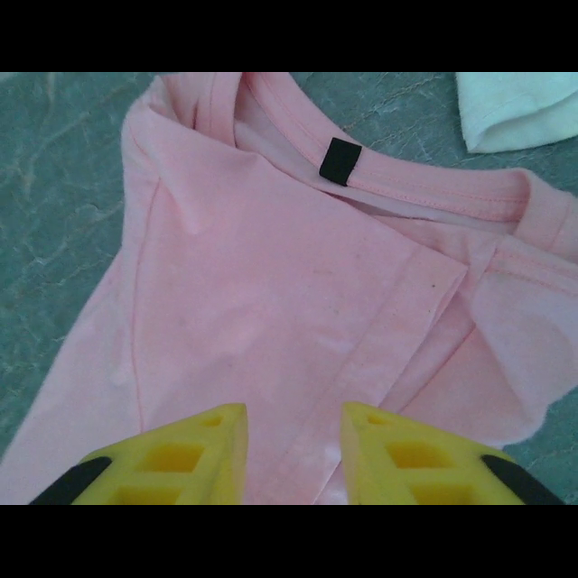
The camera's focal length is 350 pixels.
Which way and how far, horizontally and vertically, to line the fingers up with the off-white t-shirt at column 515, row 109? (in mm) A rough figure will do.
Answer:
right by 90 mm, then up by 75 mm
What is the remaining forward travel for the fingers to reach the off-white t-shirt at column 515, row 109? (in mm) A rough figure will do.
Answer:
about 89 mm
